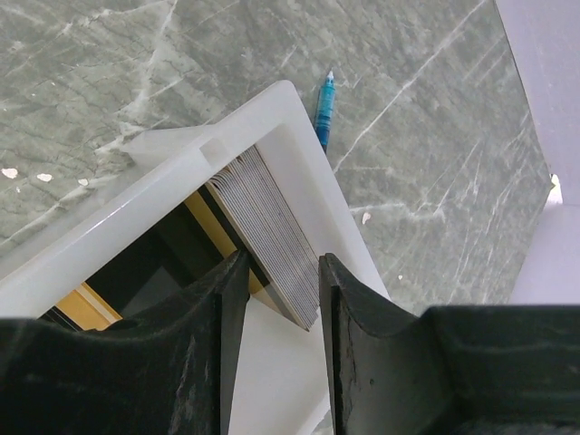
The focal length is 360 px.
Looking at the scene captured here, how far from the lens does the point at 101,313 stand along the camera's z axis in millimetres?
146

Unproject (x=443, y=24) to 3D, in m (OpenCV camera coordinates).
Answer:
(0.121, -0.156, 0.290)

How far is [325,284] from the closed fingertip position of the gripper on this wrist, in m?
0.037

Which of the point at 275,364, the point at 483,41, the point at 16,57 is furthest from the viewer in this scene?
the point at 483,41

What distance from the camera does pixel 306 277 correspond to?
163 millimetres

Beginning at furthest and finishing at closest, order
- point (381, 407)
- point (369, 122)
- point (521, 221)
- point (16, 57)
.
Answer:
point (521, 221) → point (369, 122) → point (16, 57) → point (381, 407)

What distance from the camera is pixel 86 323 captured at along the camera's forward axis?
14.3cm

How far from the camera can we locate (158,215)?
0.093m

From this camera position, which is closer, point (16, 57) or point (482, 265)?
point (16, 57)

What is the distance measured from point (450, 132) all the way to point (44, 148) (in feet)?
1.005

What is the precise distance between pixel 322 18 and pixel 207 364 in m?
0.203

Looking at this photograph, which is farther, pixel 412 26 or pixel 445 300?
pixel 445 300

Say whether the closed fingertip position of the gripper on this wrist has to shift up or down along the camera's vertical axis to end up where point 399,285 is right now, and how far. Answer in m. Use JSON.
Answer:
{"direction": "down", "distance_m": 0.045}

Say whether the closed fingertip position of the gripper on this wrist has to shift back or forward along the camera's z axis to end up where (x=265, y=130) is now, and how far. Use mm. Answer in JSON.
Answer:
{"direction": "back", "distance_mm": 40}

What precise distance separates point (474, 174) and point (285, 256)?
290 millimetres

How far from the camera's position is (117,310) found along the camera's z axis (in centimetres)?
15.5

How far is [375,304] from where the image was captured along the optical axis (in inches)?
3.43

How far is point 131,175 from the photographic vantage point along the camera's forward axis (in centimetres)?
15.7

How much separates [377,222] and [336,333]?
19.4 centimetres

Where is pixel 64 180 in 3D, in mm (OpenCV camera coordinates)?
(-95, -14, 144)

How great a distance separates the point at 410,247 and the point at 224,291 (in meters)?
0.239

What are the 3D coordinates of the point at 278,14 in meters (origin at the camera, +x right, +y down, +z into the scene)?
(-0.010, -0.109, 0.193)

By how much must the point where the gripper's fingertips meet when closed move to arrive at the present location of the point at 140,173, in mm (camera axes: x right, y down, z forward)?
(-66, -35, 7)

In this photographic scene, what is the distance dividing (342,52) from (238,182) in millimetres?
143

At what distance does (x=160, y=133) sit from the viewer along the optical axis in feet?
0.520

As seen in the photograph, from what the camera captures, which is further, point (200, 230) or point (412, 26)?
point (412, 26)

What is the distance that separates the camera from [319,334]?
0.554ft
